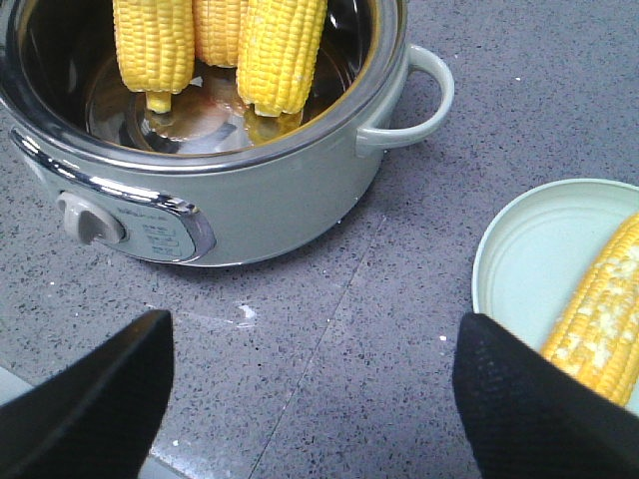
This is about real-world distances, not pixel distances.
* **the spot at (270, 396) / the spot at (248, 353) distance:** 1.2 inches.
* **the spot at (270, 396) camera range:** 12.5 inches.
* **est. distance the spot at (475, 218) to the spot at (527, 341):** 3.9 inches.
